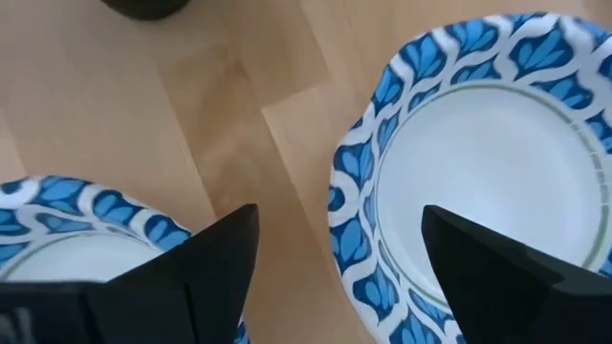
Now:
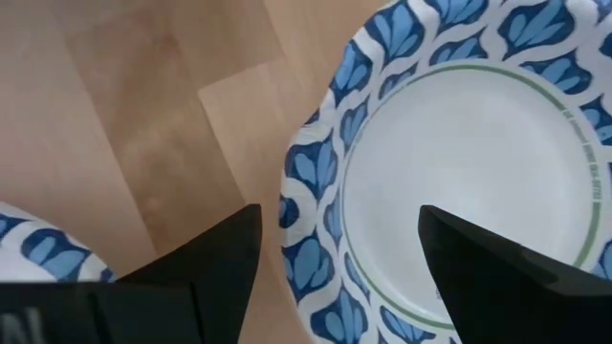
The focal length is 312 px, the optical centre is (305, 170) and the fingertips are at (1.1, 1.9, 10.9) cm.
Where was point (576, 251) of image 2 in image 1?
[587, 250]
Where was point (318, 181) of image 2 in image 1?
[360, 174]
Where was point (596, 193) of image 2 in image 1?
[604, 197]
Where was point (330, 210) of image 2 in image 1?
[367, 202]
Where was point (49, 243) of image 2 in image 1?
[162, 225]
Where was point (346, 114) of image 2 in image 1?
[382, 122]
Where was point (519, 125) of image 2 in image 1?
[531, 136]
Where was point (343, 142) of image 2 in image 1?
[379, 146]
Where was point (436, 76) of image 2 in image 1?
[457, 94]
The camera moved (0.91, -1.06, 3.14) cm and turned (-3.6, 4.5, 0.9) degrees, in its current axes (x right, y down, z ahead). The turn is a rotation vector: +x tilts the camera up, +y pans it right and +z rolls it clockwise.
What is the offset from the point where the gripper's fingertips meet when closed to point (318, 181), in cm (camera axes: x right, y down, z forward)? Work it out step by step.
Same point in image 1: (360, 174)
Lens distortion: small
With the camera's turn undone = (360, 174) rotated by (3.6, -4.5, -0.9) degrees = (335, 154)
Disparity in y = 154 - 181 = -27 px
Pixels from centre = 154 - 170 = -16 px
Depth = (focal length * move down - pixels from centre * move ahead) / disparity = (312 * (-1.06) - (-16) * 3.14) / (-27) = (-330.72 - (-50.24)) / (-27) = -280.48 / (-27) = 10.4 cm
Right of the camera = (x - centre x) * depth / focal length = (318 - 305) * 10.4 / 312 = 0.4 cm
Down from the camera = (y - centre y) * depth / focal length = (181 - 170) * 10.4 / 312 = 0.4 cm
Offset = (right, down, depth) - fingertips = (0.4, 0.4, 10.4) - (1.1, 1.9, 10.9) = (-0.7, -1.5, -0.5) cm
Would closing now pinch that exact spot? maybe
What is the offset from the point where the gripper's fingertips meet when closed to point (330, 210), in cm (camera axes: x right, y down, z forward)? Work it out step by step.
Same point in image 1: (367, 202)
Lens distortion: small
With the camera's turn undone = (367, 202) rotated by (3.6, -4.5, -0.9) degrees = (342, 181)
Disparity in y = 181 - 210 = -29 px
Pixels from centre = 181 - 170 = 11 px
Depth = (focal length * move down - pixels from centre * move ahead) / disparity = (312 * (-1.06) - 11 * 3.14) / (-29) = (-330.72 - 34.54) / (-29) = -365.26 / (-29) = 12.6 cm
Right of the camera = (x - centre x) * depth / focal length = (330 - 305) * 12.6 / 312 = 1.0 cm
Down from the camera = (y - centre y) * depth / focal length = (210 - 170) * 12.6 / 312 = 1.6 cm
Offset = (right, down, depth) - fingertips = (1.0, 1.6, 12.6) - (1.1, 1.9, 10.9) = (-0.1, -0.3, 1.7) cm
Would closing now pinch that exact spot? no
